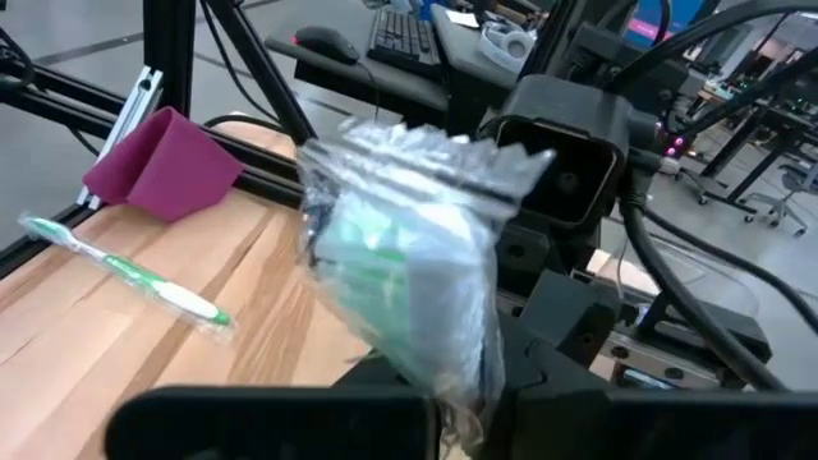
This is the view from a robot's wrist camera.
What's the distance from the claw tips to the single green toothbrush, in centimetres?

34.6 cm

Ignoring left-right and up-down, how far ahead of the fingers along the approach axis is the magenta cloth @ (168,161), in centimetres?

29.7 cm

how much to nudge the hand left or right for the magenta cloth
(Unit: centimetres)

left by 24.2 cm

